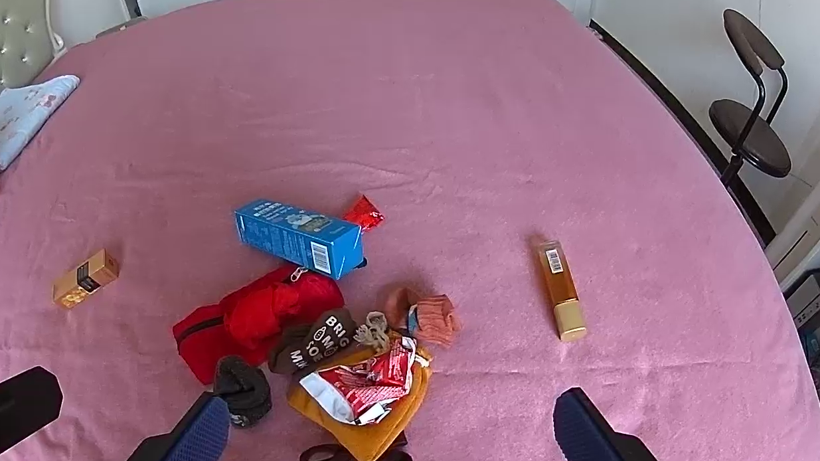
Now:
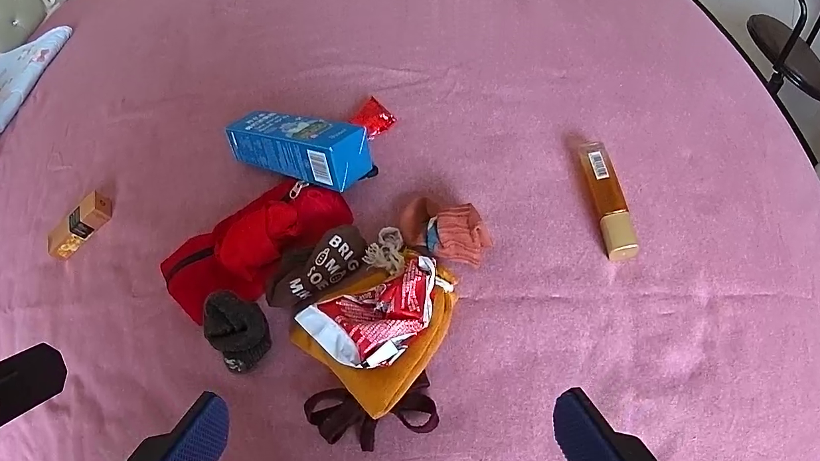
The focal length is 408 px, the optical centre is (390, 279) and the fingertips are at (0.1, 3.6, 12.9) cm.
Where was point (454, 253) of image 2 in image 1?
[430, 335]
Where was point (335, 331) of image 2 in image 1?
[333, 394]
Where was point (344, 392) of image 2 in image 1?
[336, 446]
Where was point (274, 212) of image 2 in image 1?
[280, 292]
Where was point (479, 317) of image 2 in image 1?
[449, 389]
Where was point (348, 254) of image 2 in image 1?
[341, 332]
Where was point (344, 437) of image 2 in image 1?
out of view
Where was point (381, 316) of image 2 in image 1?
[371, 383]
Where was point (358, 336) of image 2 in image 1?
[353, 398]
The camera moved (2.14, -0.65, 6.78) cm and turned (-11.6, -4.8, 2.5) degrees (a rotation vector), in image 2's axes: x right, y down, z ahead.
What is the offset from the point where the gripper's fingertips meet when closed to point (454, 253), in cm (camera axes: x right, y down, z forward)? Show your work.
Same point in image 1: (430, 335)
Lens distortion: too large to triangulate
Depth by eye ≈ 33.9 cm
Right of the camera = (x − centre x) × depth ÷ focal length = (454 − 390) × 33.9 ÷ 408 = 5.3 cm
Down from the camera = (y − centre y) × depth ÷ focal length = (253 − 279) × 33.9 ÷ 408 = -2.2 cm
Offset = (right, down, depth) − fingertips = (5.3, -2.2, 33.9) − (0.1, 3.6, 12.9) = (5.2, -5.8, 21.0) cm
Is that point where the fingertips would close? no
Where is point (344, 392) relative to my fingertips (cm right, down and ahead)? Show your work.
Same point in image 1: (336, 446)
Lens distortion: too large to triangulate
Depth by eye ≈ 31.4 cm
Right of the camera ≈ -3.6 cm
Down from the camera ≈ 8.9 cm
Offset = (right, down, depth) − fingertips = (-3.6, 8.9, 31.4) − (0.1, 3.6, 12.9) = (-3.7, 5.3, 18.5) cm
Is that point where the fingertips would close? no
